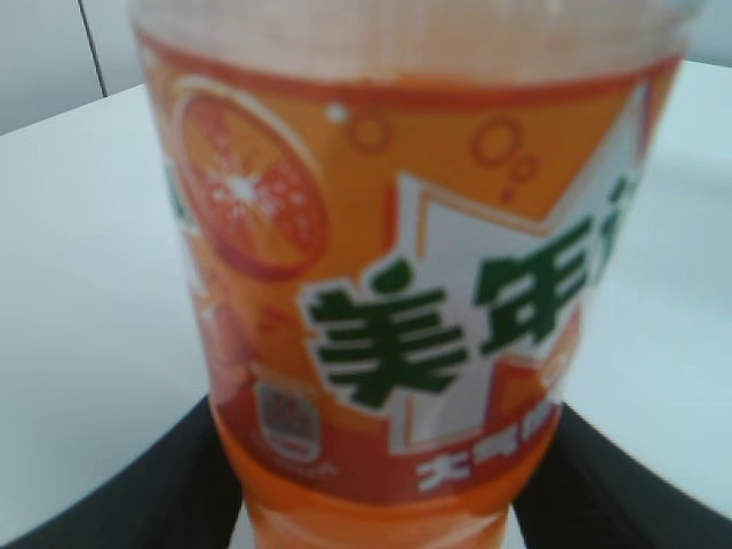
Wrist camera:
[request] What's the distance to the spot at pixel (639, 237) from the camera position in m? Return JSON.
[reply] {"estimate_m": 0.310}
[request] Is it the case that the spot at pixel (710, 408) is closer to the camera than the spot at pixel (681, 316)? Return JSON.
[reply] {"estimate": true}
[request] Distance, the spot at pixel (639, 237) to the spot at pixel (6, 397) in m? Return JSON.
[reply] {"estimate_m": 0.308}
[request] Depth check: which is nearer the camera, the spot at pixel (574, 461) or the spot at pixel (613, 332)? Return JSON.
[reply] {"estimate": "spot at pixel (574, 461)"}
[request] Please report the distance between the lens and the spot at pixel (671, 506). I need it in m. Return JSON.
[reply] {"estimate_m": 0.074}
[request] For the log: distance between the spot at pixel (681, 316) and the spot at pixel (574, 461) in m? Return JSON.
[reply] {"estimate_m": 0.206}
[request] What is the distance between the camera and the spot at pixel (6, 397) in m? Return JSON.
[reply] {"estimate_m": 0.216}
